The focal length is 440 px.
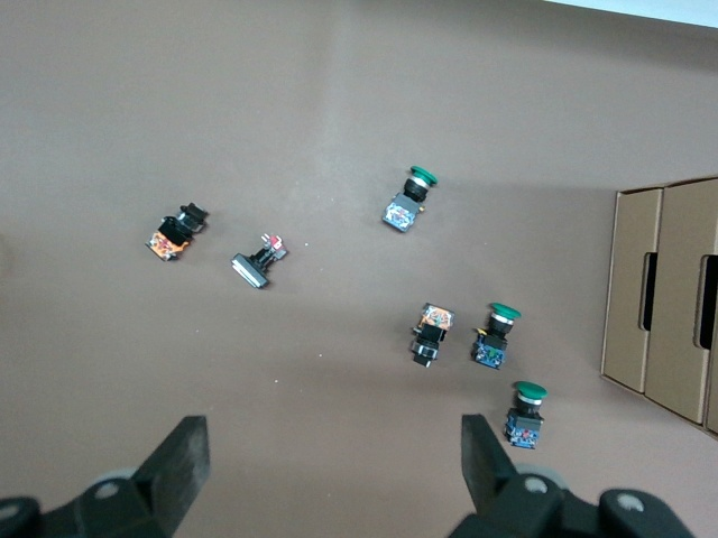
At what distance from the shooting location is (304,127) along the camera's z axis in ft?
1.81

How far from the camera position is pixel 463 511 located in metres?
0.58

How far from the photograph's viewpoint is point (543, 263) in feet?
1.84

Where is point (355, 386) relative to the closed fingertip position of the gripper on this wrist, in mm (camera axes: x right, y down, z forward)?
(2, 92, 407)

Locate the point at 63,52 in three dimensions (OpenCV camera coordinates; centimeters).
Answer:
(-37.7, -27.7, 54.3)

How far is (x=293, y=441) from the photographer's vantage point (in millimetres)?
575

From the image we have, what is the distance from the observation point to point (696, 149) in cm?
55.4

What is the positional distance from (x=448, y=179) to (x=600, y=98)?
0.22 meters

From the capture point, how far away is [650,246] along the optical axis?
48.9 cm

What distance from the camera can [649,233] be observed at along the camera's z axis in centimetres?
49.2

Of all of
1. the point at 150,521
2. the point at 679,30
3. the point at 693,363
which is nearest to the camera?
the point at 150,521

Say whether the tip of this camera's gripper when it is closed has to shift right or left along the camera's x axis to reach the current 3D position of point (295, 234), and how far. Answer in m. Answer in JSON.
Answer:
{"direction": "left", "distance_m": 0.074}

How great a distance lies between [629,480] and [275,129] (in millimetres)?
661

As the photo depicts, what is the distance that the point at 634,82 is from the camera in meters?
0.55

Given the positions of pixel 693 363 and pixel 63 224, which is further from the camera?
pixel 63 224

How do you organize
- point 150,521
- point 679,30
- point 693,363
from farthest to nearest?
point 679,30
point 693,363
point 150,521

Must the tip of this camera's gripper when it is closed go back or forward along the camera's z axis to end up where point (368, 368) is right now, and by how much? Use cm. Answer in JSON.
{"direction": "forward", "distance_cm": 40.5}

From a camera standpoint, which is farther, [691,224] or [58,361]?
[58,361]

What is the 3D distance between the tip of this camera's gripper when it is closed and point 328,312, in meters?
0.40

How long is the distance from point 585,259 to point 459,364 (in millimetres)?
213

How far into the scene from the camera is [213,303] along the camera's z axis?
1.848ft

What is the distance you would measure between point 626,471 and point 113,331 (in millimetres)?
708

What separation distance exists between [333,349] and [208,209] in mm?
243

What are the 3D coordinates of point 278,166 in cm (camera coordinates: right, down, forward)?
(-10.6, -13.3, 55.4)

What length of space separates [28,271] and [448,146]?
567mm

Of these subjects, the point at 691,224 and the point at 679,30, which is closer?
the point at 691,224

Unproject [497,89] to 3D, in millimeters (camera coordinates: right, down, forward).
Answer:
(172, -231, 549)
